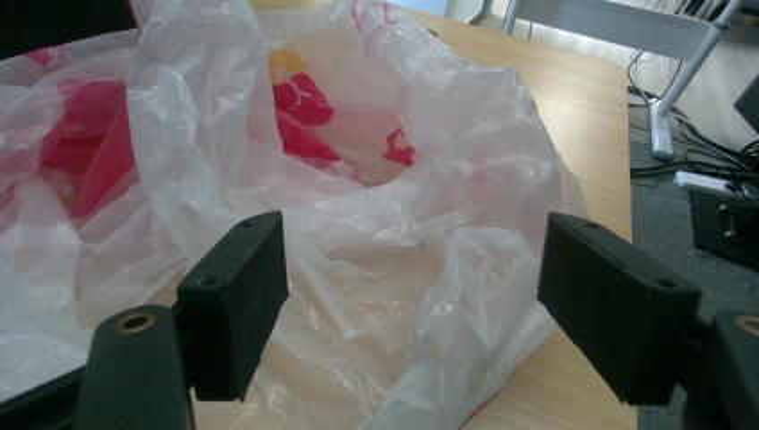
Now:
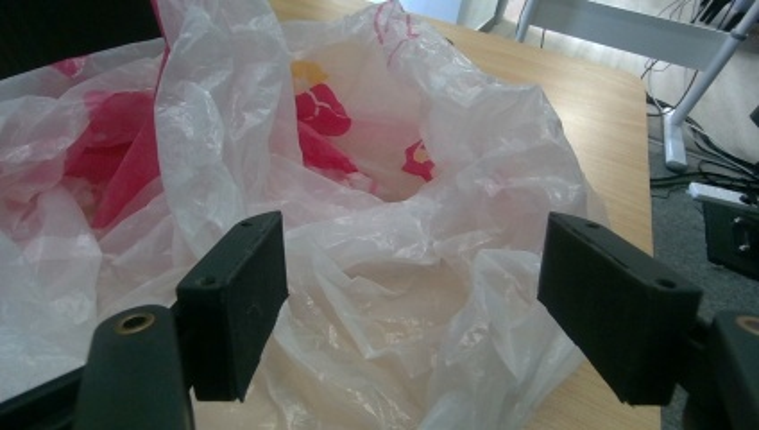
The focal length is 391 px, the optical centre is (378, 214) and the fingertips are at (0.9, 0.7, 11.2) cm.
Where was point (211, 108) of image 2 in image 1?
[184, 92]
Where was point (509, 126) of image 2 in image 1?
[484, 107]
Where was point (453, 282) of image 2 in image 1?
[432, 262]
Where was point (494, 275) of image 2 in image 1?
[469, 251]
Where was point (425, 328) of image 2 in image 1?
[404, 308]
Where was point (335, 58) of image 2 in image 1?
[314, 46]
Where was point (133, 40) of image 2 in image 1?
[109, 30]
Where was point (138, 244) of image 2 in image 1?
[117, 232]
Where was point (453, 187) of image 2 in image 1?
[432, 170]
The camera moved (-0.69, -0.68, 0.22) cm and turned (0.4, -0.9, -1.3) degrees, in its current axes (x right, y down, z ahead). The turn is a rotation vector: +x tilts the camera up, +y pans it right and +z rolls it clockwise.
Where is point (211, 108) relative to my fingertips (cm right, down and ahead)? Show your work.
In image 1: (184, 92)
Lens distortion: small
With the camera's turn undone = (184, 92) rotated by (-0.4, 0.9, 1.3) degrees = (195, 92)
Disparity in x = 195 - 211 = -16 px
Pixels from centre = 195 - 378 = -183 px
Depth = (focal length · move right - pixels from centre · move ahead) / disparity = (391 · (-0.69) - (-183) · 0.22) / (-16) = (-269.79 - (-40.26)) / (-16) = -229.53 / (-16) = 14.3 cm
Right of the camera = (x - centre x) · depth / focal length = (211 - 378) · 14.3 / 391 = -6.1 cm
Down from the camera = (y - centre y) · depth / focal length = (108 - 214) · 14.3 / 391 = -3.9 cm
Offset = (right, down, depth) - fingertips = (-6.1, -3.9, 14.3) - (0.9, 0.7, 11.2) = (-7.0, -4.6, 3.1) cm
Between the fingers? no
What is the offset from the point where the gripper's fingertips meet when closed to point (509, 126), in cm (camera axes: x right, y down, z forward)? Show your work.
In image 1: (484, 107)
Lens distortion: small
With the camera's turn undone = (484, 107) rotated by (-0.4, 0.9, 1.3) degrees = (493, 112)
Disparity in x = 493 - 509 = -16 px
Pixels from centre = 493 - 378 = 115 px
Depth = (focal length · move right - pixels from centre · move ahead) / disparity = (391 · (-0.69) - 115 · 0.22) / (-16) = (-269.79 - 25.3) / (-16) = -295.09 / (-16) = 18.4 cm
Right of the camera = (x - centre x) · depth / focal length = (509 - 378) · 18.4 / 391 = 6.2 cm
Down from the camera = (y - centre y) · depth / focal length = (126 - 214) · 18.4 / 391 = -4.1 cm
Offset = (right, down, depth) - fingertips = (6.2, -4.1, 18.4) - (0.9, 0.7, 11.2) = (5.3, -4.8, 7.2) cm
Between the fingers? no
